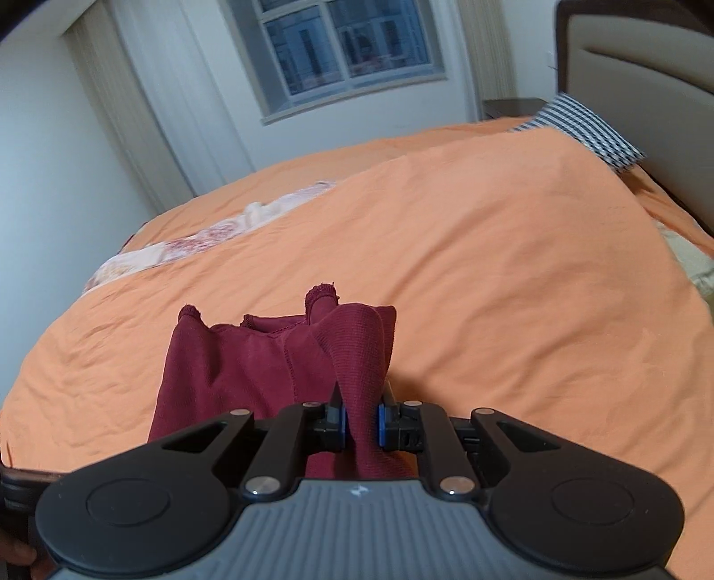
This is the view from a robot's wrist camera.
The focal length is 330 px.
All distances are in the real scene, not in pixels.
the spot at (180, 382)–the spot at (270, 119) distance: 258.3 cm
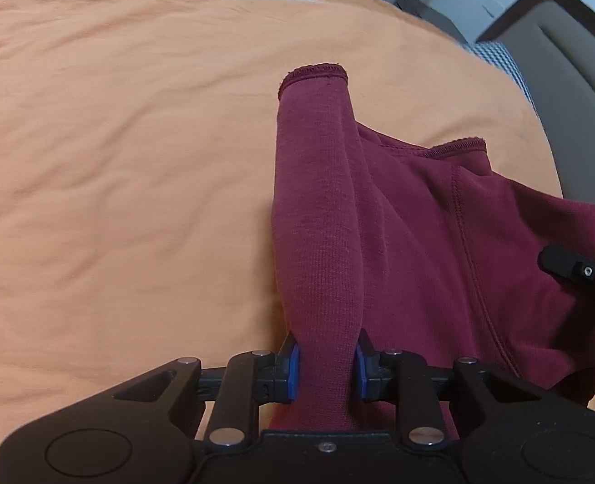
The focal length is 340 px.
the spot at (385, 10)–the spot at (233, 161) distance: 116.6 cm
